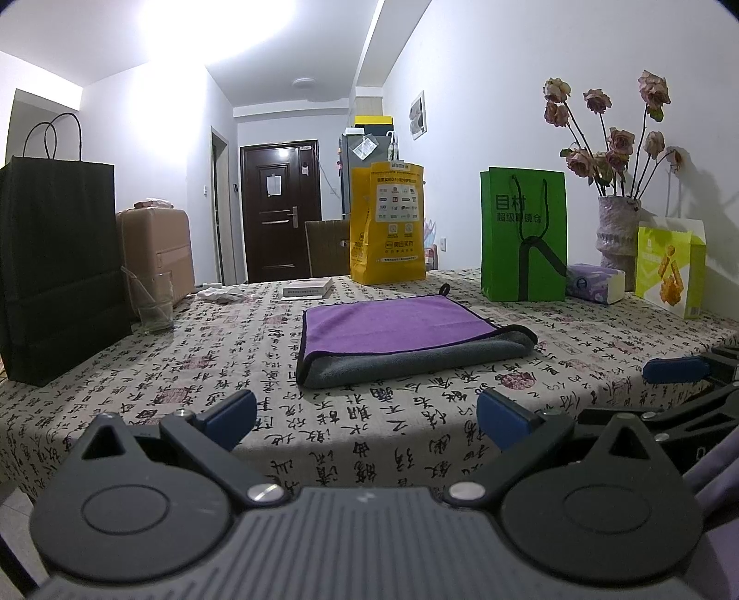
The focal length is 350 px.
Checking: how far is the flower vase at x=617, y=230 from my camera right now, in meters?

The distance from the camera to the flower vase at x=617, y=230 is 0.684 m.

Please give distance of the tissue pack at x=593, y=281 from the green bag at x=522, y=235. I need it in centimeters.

A straight line from the tissue pack at x=593, y=281 to the green bag at x=522, y=235 would be 19.2 cm long.

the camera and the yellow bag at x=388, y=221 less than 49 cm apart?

no

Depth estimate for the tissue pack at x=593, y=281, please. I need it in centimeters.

The camera sees the tissue pack at x=593, y=281 at a depth of 61.9 cm.

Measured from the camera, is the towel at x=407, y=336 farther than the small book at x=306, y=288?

no

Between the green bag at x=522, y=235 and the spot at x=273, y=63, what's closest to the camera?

Of the green bag at x=522, y=235 and the spot at x=273, y=63, the lower depth value goes to the green bag at x=522, y=235.

